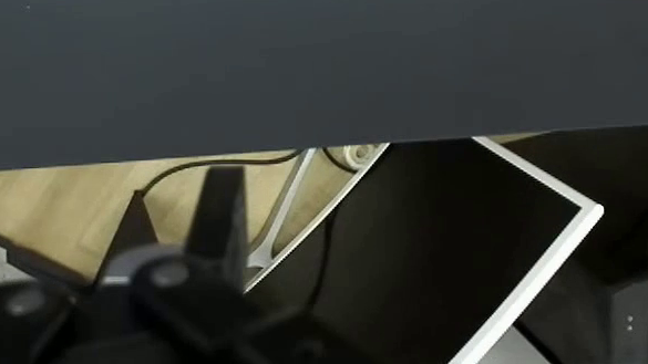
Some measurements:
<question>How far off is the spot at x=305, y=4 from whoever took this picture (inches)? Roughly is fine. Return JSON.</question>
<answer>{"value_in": 18}</answer>
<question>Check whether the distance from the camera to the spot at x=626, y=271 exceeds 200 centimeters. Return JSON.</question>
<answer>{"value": false}</answer>
